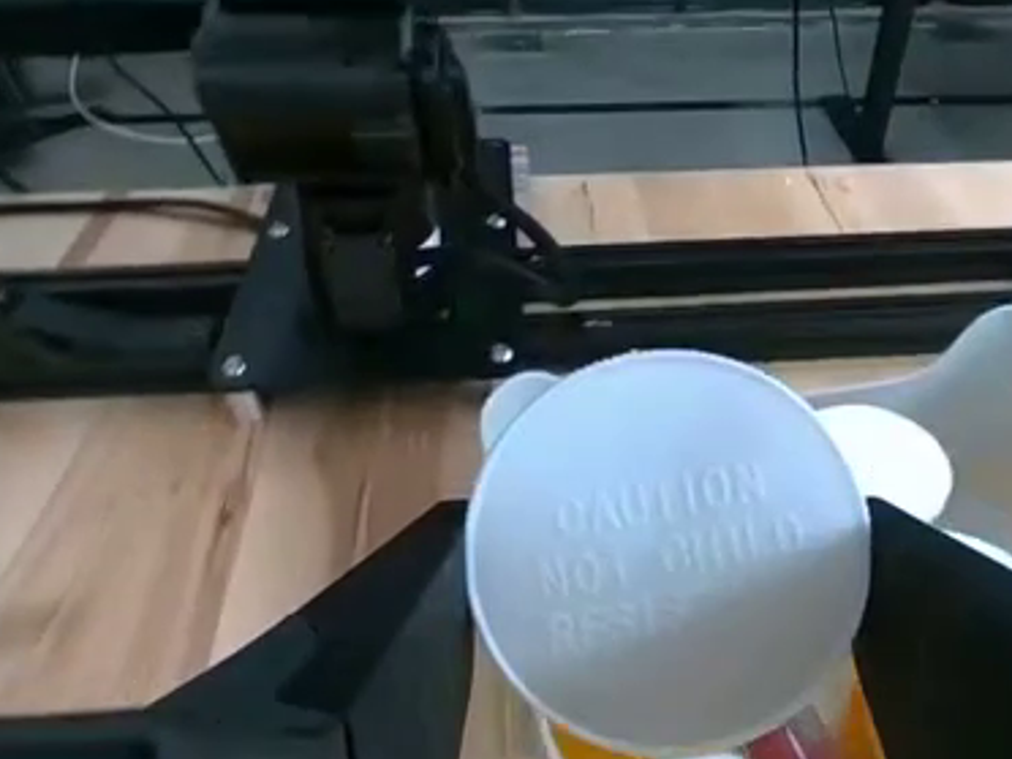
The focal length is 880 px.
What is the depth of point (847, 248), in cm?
42.0
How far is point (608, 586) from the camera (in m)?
0.091
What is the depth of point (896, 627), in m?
0.088
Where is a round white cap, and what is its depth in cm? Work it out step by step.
Location: (667, 526)
Endpoints: (658, 351), (677, 748)
Size in pixels = sqrt((677 - 658)^2 + (748 - 351)^2) = 397 px
Real size ≈ 4.1 cm
Distance from the camera = focal length * real size / size in pixels = 880 * 4.1 / 397 = 9.1 cm
